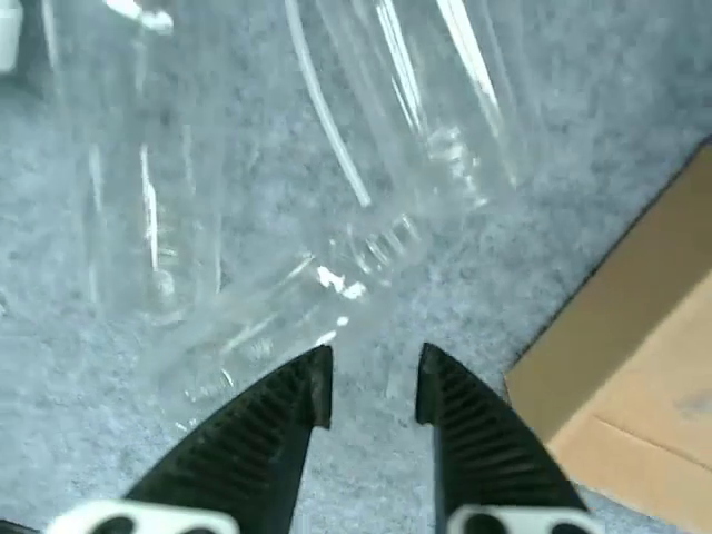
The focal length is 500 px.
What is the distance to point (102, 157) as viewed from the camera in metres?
0.167

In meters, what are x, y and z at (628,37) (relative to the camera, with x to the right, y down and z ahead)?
(0.071, -0.064, 0.139)

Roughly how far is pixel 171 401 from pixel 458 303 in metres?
0.131

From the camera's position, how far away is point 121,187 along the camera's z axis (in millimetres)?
172

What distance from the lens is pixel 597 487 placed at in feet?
0.552

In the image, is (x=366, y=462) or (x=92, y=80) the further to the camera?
(x=366, y=462)

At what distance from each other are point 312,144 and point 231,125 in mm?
26

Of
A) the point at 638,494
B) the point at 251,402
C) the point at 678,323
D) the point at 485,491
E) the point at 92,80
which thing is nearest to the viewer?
the point at 485,491

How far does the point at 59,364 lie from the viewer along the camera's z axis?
0.211m

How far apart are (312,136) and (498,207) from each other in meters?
0.065

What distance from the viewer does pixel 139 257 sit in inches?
7.26

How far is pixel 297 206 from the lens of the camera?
0.560 ft

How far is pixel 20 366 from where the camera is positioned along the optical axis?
213 mm

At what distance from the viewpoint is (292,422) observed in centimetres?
9.9

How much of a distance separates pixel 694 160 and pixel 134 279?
194mm

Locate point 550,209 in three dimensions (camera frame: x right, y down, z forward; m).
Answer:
(0.059, -0.019, 0.164)

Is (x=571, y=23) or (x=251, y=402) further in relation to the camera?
(x=571, y=23)

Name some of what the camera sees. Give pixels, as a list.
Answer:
- cardboard box (633, 389)
